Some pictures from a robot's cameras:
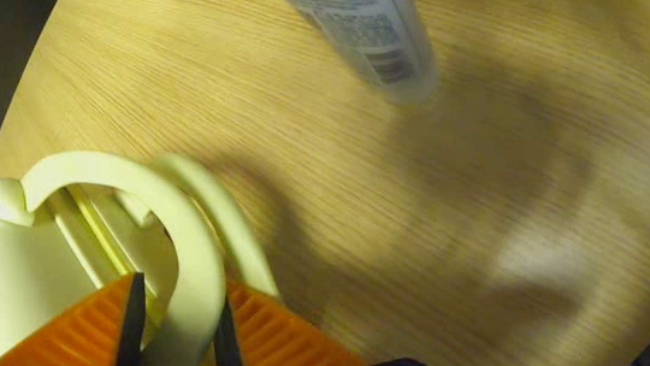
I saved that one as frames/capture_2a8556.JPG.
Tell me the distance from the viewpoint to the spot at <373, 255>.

About 19.5cm.

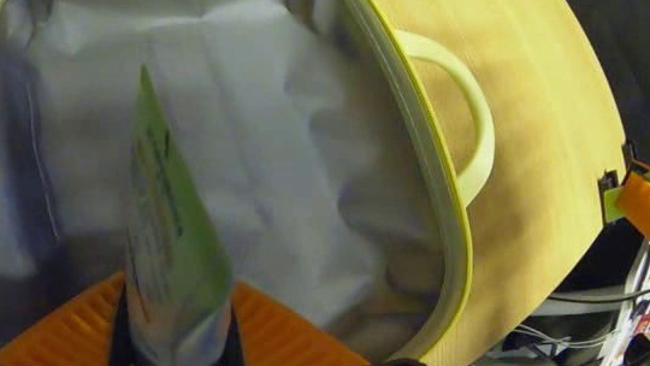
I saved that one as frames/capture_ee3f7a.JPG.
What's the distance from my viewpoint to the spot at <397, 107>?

About 20.3cm.

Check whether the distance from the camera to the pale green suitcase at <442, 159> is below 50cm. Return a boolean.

True

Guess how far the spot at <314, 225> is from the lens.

About 22.5cm.

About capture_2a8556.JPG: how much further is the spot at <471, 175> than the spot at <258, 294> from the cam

About 4.5cm.

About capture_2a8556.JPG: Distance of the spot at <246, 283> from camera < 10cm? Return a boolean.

False

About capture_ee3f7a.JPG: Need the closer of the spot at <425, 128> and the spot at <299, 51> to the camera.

The spot at <425, 128>.

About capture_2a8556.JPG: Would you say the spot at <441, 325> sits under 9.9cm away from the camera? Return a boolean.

False

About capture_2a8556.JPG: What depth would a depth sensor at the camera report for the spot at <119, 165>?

About 13.6cm.

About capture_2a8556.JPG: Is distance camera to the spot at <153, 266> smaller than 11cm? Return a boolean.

False

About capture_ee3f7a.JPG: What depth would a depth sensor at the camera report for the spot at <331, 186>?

About 23.1cm.

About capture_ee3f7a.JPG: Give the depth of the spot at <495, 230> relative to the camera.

About 34.2cm.

